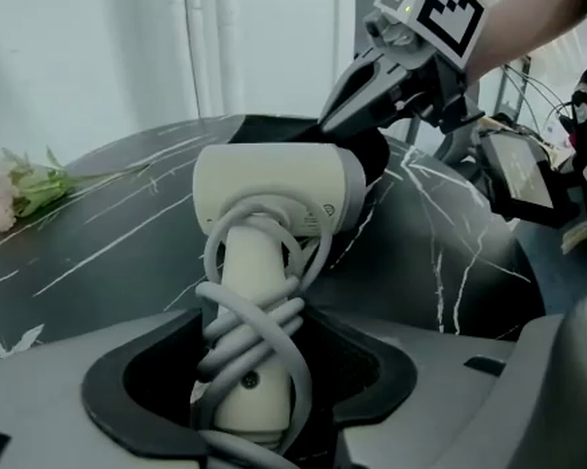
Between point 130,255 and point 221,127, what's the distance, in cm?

The distance separating point 130,255 and point 221,127 is roughly 39.6 cm.

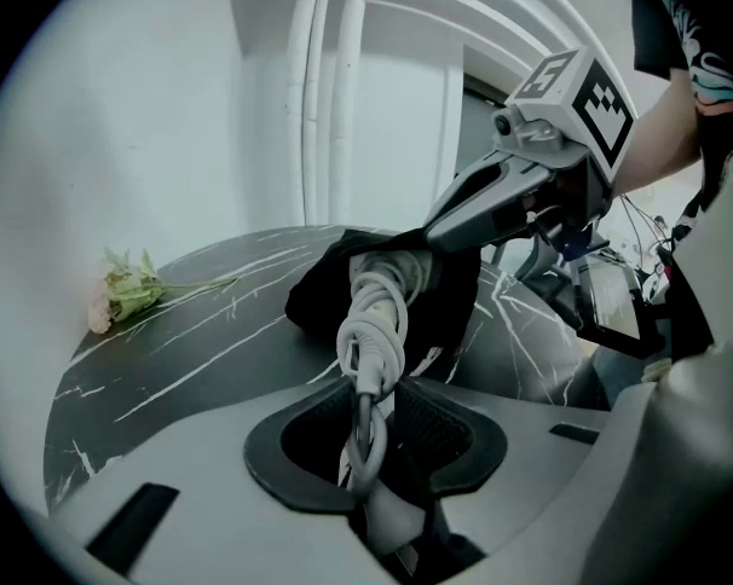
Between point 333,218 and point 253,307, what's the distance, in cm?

The distance separating point 333,218 and point 253,307 is roughly 61.2 cm.

